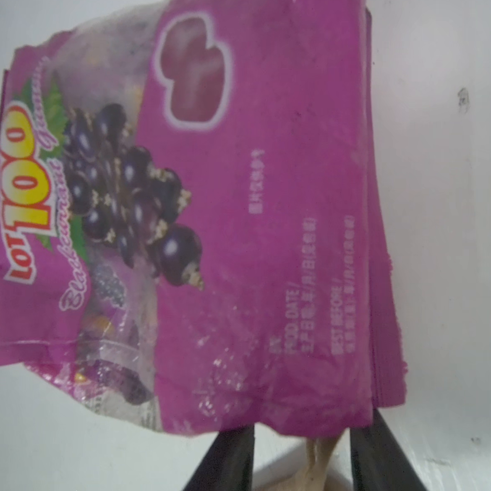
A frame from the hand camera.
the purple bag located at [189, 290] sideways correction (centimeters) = left 2.8
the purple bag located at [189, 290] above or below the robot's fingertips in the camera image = above
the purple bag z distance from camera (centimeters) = 7.6
